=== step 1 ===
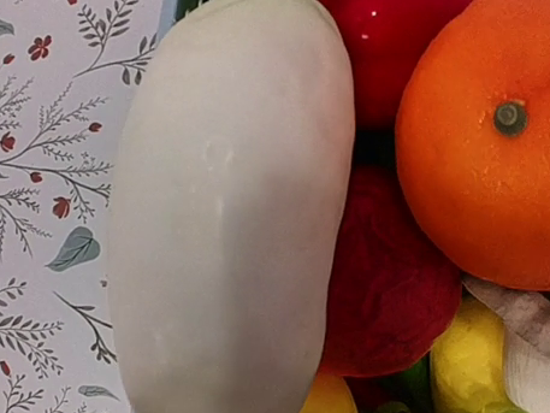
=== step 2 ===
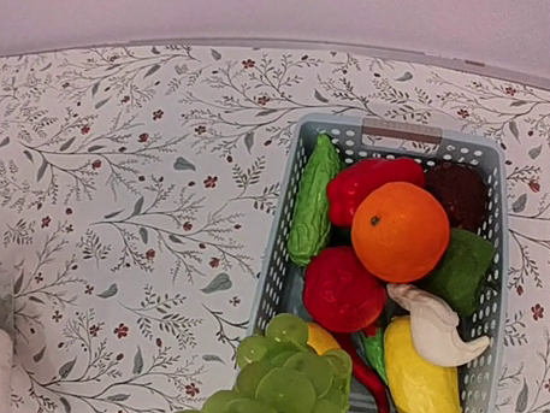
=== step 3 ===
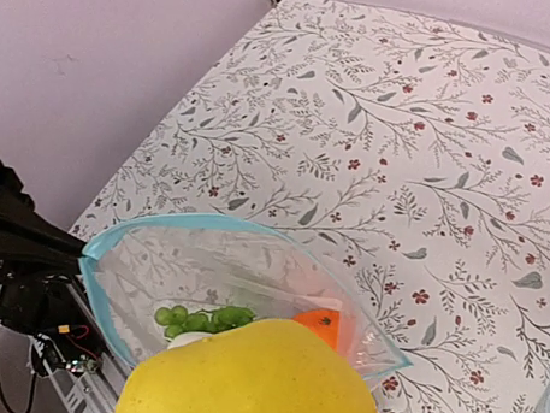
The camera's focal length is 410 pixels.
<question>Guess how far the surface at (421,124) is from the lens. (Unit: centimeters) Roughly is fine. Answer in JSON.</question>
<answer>{"value_cm": 52}</answer>
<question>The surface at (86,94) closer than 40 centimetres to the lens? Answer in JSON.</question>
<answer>{"value": false}</answer>
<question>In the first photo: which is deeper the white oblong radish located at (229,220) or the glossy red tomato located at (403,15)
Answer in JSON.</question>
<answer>{"value": "glossy red tomato"}</answer>
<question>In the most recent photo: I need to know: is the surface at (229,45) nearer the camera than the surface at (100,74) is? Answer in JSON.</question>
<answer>{"value": false}</answer>
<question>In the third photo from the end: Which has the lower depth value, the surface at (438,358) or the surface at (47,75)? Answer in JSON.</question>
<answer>{"value": "surface at (438,358)"}</answer>
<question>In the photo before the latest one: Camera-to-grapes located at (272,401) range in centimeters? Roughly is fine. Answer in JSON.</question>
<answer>{"value_cm": 10}</answer>
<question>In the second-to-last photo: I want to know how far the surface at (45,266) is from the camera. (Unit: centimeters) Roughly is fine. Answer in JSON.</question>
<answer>{"value_cm": 46}</answer>
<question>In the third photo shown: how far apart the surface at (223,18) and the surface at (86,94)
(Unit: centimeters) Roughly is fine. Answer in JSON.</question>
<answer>{"value_cm": 34}</answer>
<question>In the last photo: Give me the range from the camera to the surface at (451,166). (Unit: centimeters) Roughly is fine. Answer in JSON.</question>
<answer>{"value_cm": 47}</answer>
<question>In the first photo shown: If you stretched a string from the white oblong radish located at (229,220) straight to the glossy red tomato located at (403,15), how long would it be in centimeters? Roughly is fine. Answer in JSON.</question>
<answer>{"value_cm": 8}</answer>
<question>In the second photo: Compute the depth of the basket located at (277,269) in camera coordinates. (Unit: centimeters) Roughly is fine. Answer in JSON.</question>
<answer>{"value_cm": 37}</answer>
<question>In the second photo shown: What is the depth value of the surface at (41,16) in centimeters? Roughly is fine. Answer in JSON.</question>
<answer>{"value_cm": 60}</answer>
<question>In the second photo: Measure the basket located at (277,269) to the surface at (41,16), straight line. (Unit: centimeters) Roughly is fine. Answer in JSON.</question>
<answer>{"value_cm": 63}</answer>
